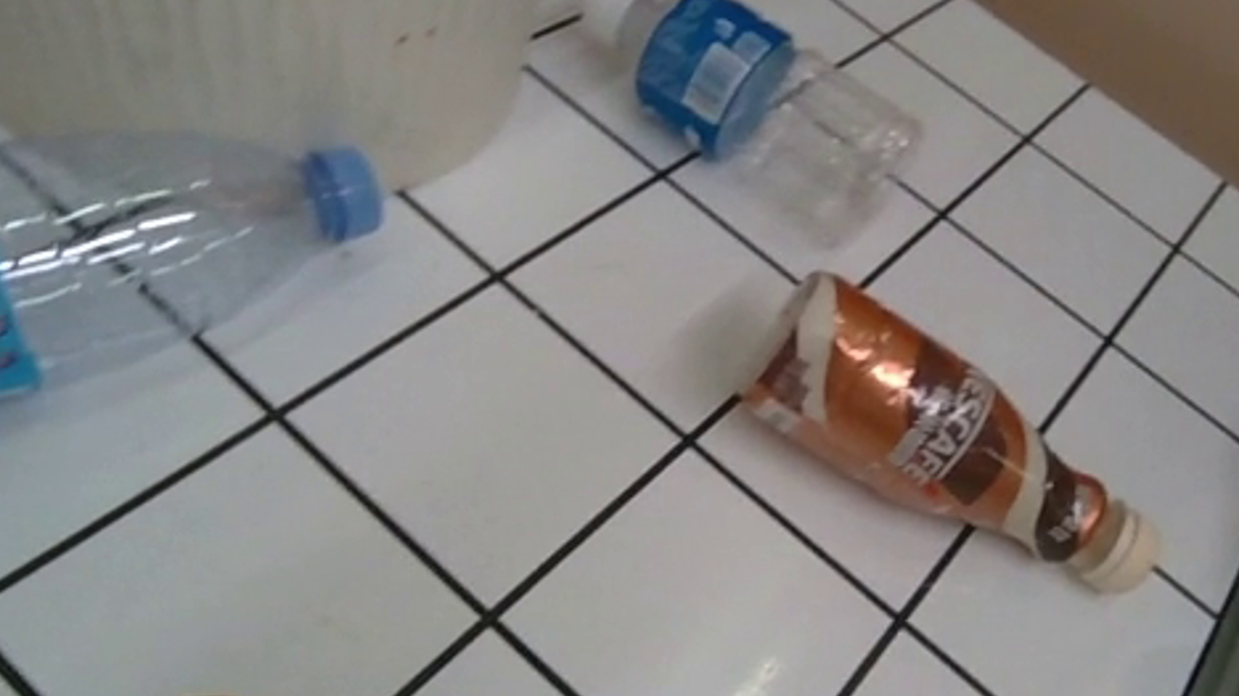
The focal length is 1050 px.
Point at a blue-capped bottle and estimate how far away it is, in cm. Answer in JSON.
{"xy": [91, 250], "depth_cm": 30.0}
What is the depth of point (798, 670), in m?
0.35
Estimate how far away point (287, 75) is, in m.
0.34
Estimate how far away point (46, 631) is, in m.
0.28
